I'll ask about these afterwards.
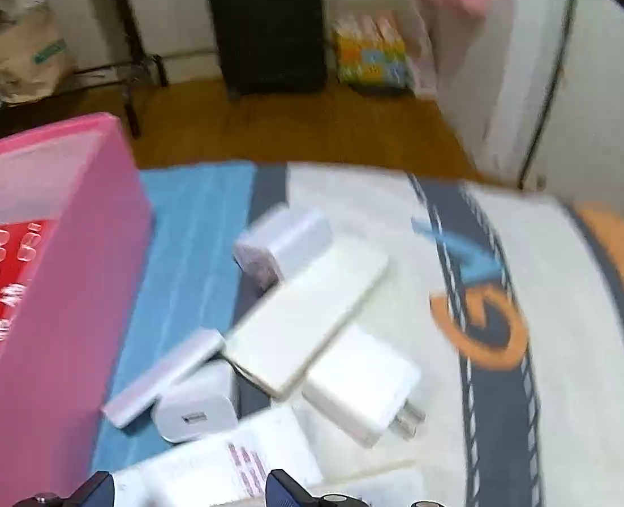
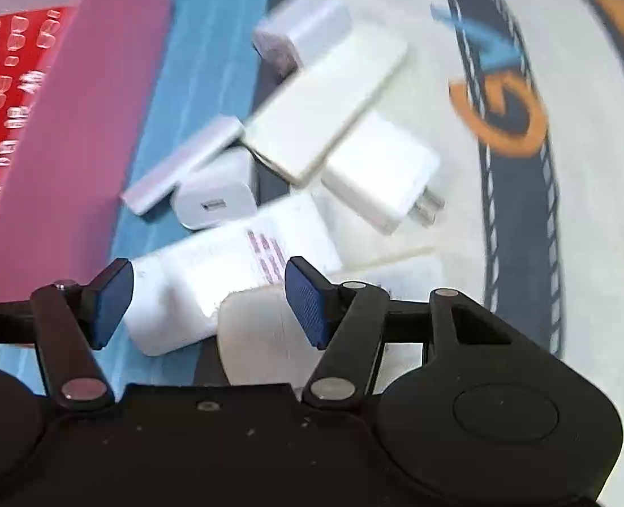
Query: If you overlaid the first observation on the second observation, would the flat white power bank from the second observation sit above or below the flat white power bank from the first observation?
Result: above
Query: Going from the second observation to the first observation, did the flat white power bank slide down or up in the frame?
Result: down
